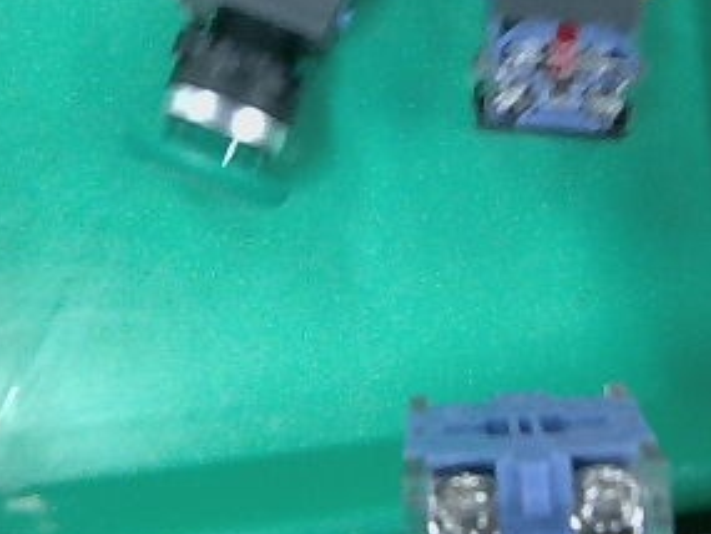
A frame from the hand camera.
Operator: What's the z-distance of the point at <180, 467> from the camera, in inches?
Robot: About 11.7in from the camera.
Operator: camera to the point at <552, 343> distance pls
(Unit: inches)
Robot: Around 11.5in.
Operator: Please tell me the depth of the point at <253, 250> as seen from the camera. (Unit: inches)
Robot: Its depth is about 11.6in.
Operator: Find the depth of the point at <350, 91>. (Unit: inches)
Robot: 11.5in from the camera.
